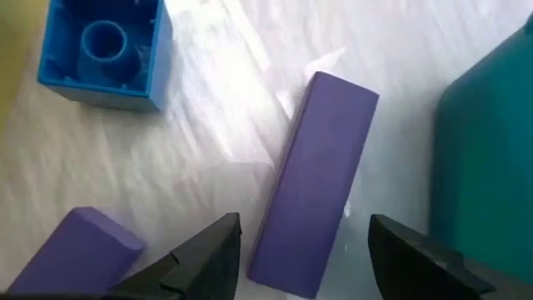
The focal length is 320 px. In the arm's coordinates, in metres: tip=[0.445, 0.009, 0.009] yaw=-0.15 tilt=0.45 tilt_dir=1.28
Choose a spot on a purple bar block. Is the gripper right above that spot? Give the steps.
Purple bar block: at (314, 183)
Where the gripper would land: (302, 233)
Error right in the image ~ 0.003 m
Error up in the image ~ 0.017 m
Image right, in the arm's axes = (cos(yaw), sin(yaw)) = (cos(-0.15), sin(-0.15)) = (0.989, -0.149)
Image up, in the arm's axes = (-sin(yaw), cos(yaw)) = (0.149, 0.989)
Move = error right * image right + error up * image up = 0.003 * (0.989, -0.149) + 0.017 * (0.149, 0.989) = (0.005, 0.016) m
New position = tip + move = (0.445, 0.009) + (0.005, 0.016) = (0.450, 0.025) m
Length of the move = sqrt(0.005**2 + 0.016**2) = 0.017 m
Lined up (within 0.02 m)? 0.017 < 0.02, so yes
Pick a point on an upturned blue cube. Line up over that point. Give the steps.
Upturned blue cube: at (105, 50)
Where the gripper would land: (302, 233)
Error right in the image ~ -0.066 m
Error up in the image ~ 0.059 m
Image right, in the arm's axes = (cos(yaw), sin(yaw)) = (cos(-0.15), sin(-0.15)) = (0.989, -0.149)
Image up, in the arm's axes = (-sin(yaw), cos(yaw)) = (0.149, 0.989)
Move = error right * image right + error up * image up = -0.066 * (0.989, -0.149) + 0.059 * (0.149, 0.989) = (-0.056, 0.068) m
New position = tip + move = (0.445, 0.009) + (-0.056, 0.068) = (0.389, 0.077) m
Length of the move = sqrt((-0.056)**2 + 0.068**2) = 0.088 m
Lined up already (within 0.02 m)? 0.088 >= 0.02, so no
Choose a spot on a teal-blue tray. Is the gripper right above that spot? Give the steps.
Teal-blue tray: at (520, 149)
Where the gripper would land: (302, 233)
Error right in the image ~ 0.051 m
Error up in the image ~ 0.024 m
Image right, in the arm's axes = (cos(yaw), sin(yaw)) = (cos(-0.15), sin(-0.15)) = (0.989, -0.149)
Image up, in the arm's axes = (-sin(yaw), cos(yaw)) = (0.149, 0.989)
Move = error right * image right + error up * image up = 0.051 * (0.989, -0.149) + 0.024 * (0.149, 0.989) = (0.054, 0.016) m
New position = tip + move = (0.445, 0.009) + (0.054, 0.016) = (0.499, 0.025) m
Length of the move = sqrt(0.054**2 + 0.016**2) = 0.056 m
Lined up (within 0.02 m)? 0.056 >= 0.02, so no
